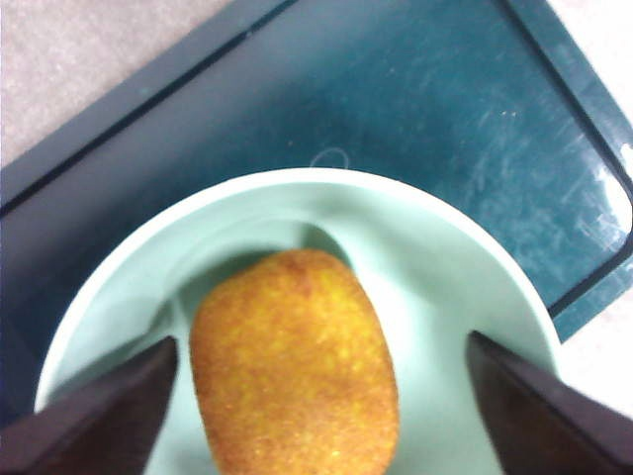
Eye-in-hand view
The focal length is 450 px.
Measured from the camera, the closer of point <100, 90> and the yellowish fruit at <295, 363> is the yellowish fruit at <295, 363>.
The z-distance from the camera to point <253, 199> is 11.1 centimetres.
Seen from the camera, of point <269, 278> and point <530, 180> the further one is point <530, 180>.
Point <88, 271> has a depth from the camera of 15.4 centimetres.
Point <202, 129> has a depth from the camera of 15.6 centimetres.
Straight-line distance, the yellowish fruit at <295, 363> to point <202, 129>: 8.9 centimetres.
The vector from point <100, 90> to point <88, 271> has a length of 6.2 centimetres.
